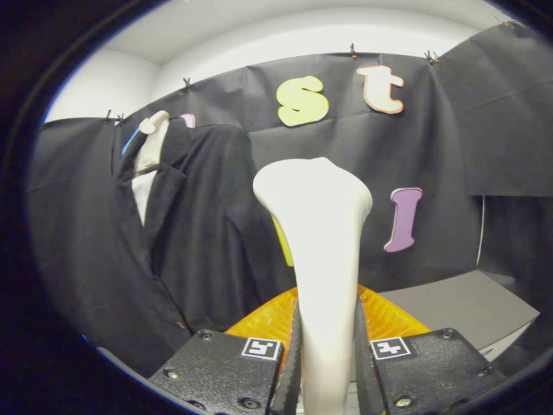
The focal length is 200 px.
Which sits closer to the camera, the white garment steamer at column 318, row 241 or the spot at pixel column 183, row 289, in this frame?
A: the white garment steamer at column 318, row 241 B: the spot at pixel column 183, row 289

A: the white garment steamer at column 318, row 241

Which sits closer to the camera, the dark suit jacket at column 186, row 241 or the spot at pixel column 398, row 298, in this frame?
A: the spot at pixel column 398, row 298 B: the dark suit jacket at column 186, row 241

B: the dark suit jacket at column 186, row 241

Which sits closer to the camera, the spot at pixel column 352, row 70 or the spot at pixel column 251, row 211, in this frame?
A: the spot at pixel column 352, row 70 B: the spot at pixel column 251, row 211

B: the spot at pixel column 251, row 211

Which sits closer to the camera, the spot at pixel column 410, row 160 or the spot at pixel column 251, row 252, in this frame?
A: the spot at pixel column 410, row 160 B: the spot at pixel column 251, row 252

B: the spot at pixel column 251, row 252

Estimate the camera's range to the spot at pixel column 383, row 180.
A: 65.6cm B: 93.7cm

A: 65.6cm

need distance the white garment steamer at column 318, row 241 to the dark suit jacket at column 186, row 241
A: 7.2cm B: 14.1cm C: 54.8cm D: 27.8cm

D: 27.8cm

